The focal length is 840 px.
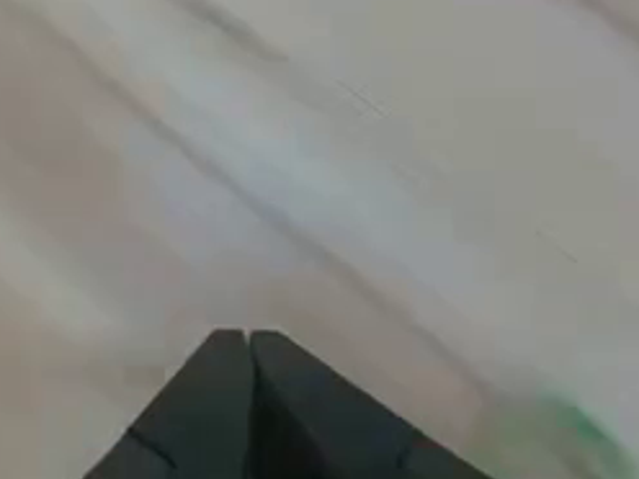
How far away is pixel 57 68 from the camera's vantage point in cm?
15.8

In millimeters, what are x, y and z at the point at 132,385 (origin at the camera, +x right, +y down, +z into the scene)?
(-34, 26, 147)

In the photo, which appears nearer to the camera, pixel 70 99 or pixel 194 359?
pixel 194 359

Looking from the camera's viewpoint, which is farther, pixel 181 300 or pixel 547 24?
pixel 547 24

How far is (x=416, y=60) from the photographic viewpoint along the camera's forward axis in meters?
0.17

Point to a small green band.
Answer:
(562, 444)

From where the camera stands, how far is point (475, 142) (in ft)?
0.56

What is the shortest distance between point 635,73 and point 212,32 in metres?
0.09

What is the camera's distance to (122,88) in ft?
0.52

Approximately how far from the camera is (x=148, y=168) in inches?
6.16

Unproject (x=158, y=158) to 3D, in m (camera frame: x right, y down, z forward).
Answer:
(-0.031, -0.016, 0.157)

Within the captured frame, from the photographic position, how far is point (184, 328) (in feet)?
0.49

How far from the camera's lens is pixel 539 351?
0.16m

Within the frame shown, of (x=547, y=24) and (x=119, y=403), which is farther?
(x=547, y=24)

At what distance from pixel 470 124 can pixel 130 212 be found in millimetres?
69

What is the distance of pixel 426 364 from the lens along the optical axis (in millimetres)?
157

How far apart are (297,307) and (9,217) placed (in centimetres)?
5.6

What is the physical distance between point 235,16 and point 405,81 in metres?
0.04
